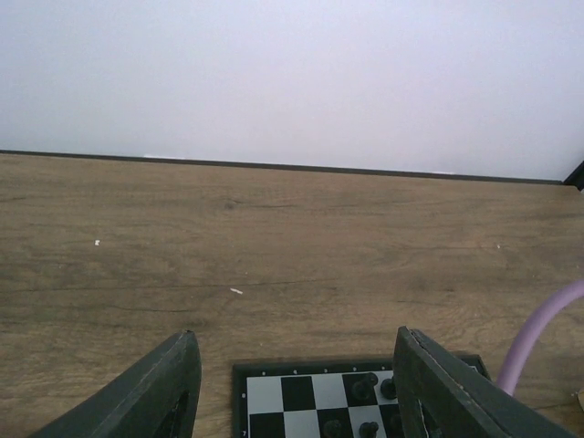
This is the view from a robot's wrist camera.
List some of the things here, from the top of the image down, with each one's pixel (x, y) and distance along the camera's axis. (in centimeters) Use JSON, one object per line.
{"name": "purple tube", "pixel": [519, 351], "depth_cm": 14.9}
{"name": "black chess piece", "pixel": [362, 389], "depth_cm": 35.1}
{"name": "black chess piece", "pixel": [388, 389], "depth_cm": 35.3}
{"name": "black and white chessboard", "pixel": [276, 400], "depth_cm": 33.5}
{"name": "black chess piece", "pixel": [395, 420], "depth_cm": 33.7}

